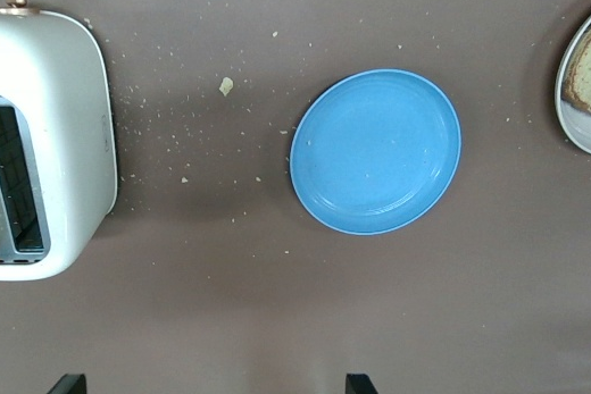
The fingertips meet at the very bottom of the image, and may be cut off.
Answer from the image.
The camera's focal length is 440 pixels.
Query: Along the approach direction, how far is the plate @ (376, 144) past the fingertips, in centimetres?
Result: Roughly 36.4 cm
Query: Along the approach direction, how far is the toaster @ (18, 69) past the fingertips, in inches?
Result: Roughly 6.8 in
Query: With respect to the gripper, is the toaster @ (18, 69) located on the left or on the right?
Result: Left
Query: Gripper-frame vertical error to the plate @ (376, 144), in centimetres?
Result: Up: 11.6 cm
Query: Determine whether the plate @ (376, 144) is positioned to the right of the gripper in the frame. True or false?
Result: True
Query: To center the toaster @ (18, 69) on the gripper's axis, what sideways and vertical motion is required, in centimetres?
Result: Left: 15.8 cm, up: 15.7 cm
